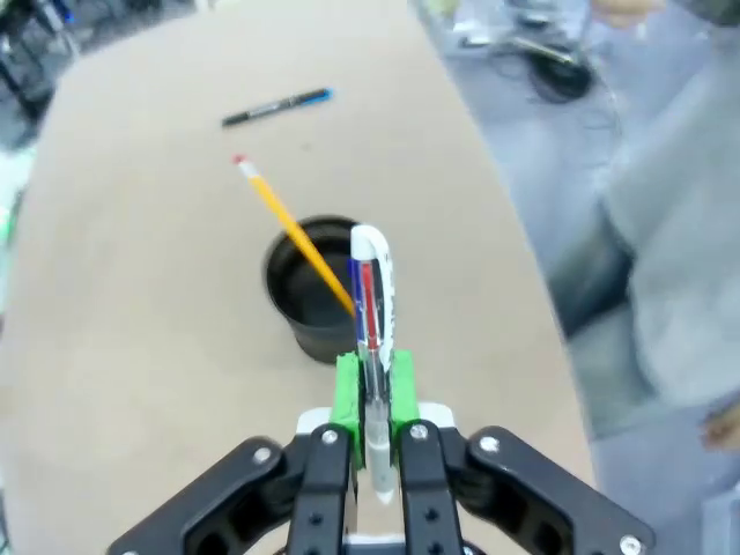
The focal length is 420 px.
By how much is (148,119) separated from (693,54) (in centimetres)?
305.0

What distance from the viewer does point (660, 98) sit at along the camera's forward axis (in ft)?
5.379

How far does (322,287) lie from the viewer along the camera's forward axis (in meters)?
0.315

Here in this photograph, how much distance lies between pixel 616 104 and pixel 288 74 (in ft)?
5.872

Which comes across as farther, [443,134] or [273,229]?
[443,134]

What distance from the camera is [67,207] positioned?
410 millimetres

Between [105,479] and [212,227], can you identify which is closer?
[105,479]

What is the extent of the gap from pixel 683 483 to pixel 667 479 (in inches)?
3.22

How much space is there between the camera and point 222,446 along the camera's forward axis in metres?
0.314

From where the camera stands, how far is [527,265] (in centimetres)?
36.7

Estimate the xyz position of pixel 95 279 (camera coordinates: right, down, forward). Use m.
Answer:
(-0.288, -0.007, 0.374)

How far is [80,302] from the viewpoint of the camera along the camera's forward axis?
1.196 ft

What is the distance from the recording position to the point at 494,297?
1.172 feet

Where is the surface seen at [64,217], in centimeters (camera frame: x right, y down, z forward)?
(-36.8, -8.2, 40.5)

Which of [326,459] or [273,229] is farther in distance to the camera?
[273,229]

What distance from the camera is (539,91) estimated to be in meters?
1.620

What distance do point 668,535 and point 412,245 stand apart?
1.374m
